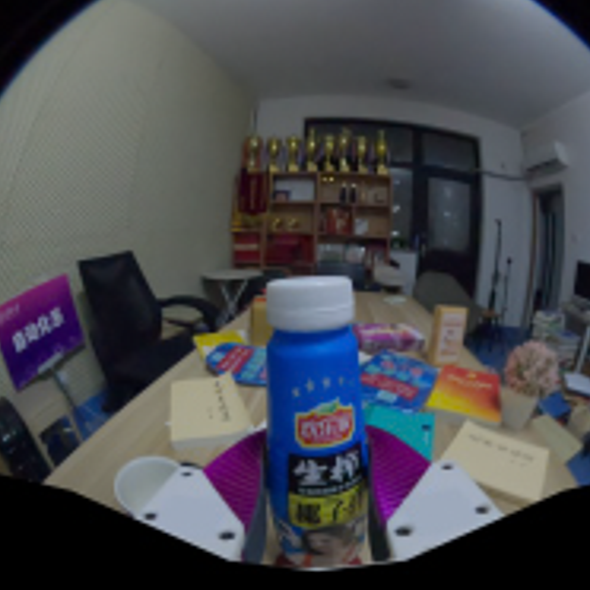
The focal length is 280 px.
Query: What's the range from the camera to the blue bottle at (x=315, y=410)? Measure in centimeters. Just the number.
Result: 9.5
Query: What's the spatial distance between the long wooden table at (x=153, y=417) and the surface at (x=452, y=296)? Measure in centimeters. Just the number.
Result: 275.2
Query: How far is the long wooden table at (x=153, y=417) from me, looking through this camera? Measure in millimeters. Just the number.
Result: 410
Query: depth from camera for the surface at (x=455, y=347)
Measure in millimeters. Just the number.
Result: 637
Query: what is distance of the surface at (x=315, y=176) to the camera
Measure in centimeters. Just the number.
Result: 306.0
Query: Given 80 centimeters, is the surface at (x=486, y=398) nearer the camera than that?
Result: Yep.
